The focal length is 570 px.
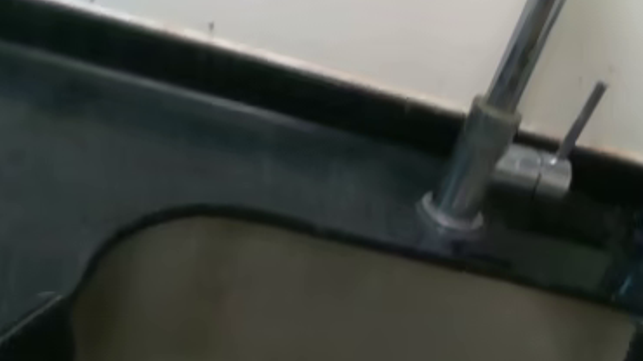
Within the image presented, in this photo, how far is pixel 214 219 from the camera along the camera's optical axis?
375mm

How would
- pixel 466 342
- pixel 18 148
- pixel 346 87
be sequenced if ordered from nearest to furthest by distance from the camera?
pixel 18 148, pixel 466 342, pixel 346 87

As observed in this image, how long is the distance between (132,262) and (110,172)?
6.6 cm

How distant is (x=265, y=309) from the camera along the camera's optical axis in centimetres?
40.6

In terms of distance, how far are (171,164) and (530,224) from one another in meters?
0.28

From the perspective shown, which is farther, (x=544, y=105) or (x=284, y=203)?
(x=544, y=105)

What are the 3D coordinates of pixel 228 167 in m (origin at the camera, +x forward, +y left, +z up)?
(0.410, 0.066, 0.010)

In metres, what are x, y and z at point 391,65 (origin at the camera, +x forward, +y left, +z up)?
(0.473, -0.060, 0.098)

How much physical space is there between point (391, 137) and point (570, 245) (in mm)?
167

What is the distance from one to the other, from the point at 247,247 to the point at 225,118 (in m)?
0.13

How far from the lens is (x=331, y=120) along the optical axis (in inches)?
19.06

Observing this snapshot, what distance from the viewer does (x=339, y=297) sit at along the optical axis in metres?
0.40

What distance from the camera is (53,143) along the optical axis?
38.5cm

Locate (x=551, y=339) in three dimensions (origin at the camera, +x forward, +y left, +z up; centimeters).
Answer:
(41.3, -16.7, -11.5)

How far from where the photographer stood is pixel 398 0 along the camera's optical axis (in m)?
0.44

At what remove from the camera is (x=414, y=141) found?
0.49 metres

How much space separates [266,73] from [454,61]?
0.515 feet

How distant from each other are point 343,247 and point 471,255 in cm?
9.1

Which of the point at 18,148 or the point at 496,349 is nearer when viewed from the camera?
the point at 18,148

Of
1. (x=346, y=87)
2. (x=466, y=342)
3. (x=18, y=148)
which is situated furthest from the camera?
(x=346, y=87)

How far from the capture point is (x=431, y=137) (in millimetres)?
488

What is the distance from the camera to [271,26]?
18.17 inches

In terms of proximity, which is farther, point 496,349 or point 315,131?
point 315,131
